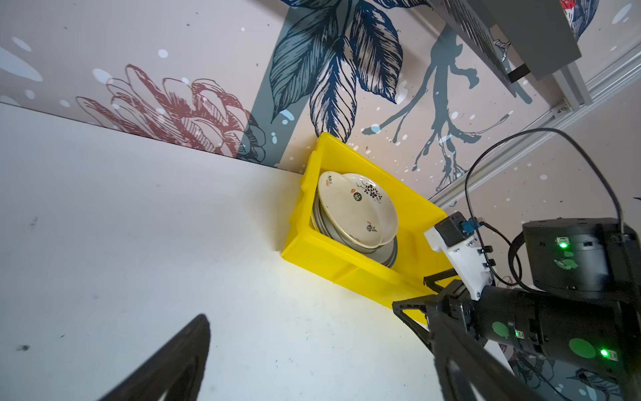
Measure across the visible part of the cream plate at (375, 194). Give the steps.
True span ≈ 14.1 cm
Edges: (360, 174), (393, 237)
Span in pixels = √((393 - 360)² + (237 - 174)²) = 71 px
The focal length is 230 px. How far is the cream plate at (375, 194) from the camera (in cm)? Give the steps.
Distance from the camera = focal length · true span / span in pixels = 230 · 14.1 / 71 = 45.7 cm
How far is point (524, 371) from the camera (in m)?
0.54
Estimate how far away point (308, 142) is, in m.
0.47
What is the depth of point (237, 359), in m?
0.26
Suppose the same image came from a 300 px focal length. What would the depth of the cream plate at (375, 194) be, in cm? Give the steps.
Distance from the camera = focal length · true span / span in pixels = 300 · 14.1 / 71 = 59.6 cm
